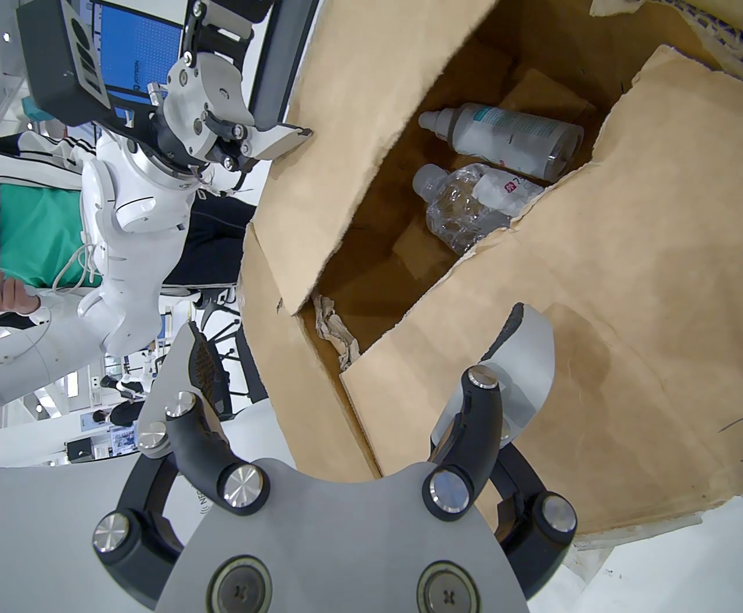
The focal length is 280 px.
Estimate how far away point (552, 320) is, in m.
0.102
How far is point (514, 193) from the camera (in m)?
0.206
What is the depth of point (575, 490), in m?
0.101
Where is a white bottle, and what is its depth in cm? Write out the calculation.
Location: (505, 139)
Edges: (491, 162), (505, 109)
Size in the image = √((505 − 491)² + (162 − 109)²) = 55 px
True size ≈ 4.0 cm
Distance = focal length × true size ÷ size in the image = 280 × 4.0 ÷ 55 = 20.4 cm
